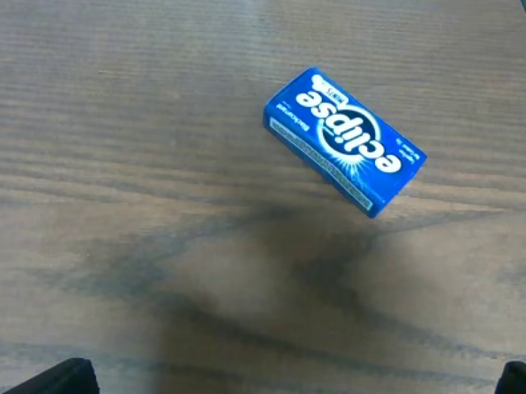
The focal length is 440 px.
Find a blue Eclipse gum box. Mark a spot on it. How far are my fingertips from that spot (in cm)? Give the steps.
Where the fingertips would meet: pixel (288, 384), depth ≈ 9.5 cm
Blue Eclipse gum box: pixel (335, 134), depth ≈ 20.9 cm
Forward = object depth - fingertip depth = 20.9 - 9.5 = 11.4 cm
Right of the fingertips ≈ 2.1 cm
Down from the fingertips ≈ -8.0 cm
Total distance = √(forward² + right² + down²) = √(11.4² + 2.1² + (-8.0)²) = 14.1 cm
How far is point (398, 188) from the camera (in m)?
0.204
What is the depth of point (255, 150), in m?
0.229
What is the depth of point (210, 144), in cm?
22.9
